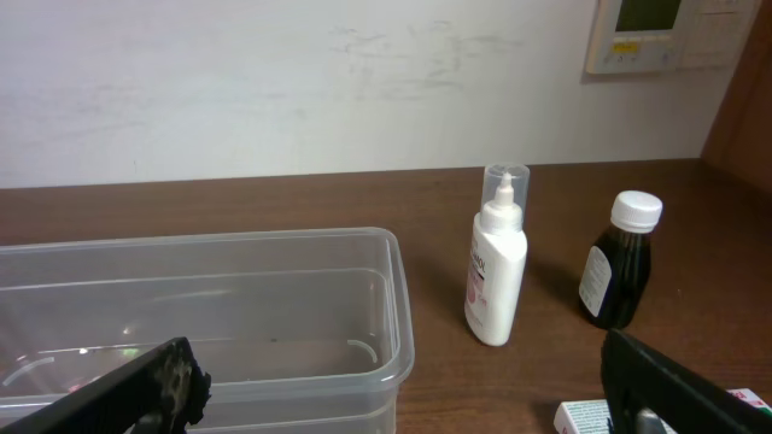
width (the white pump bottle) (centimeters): 4.0
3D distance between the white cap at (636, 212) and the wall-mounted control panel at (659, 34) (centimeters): 41.0
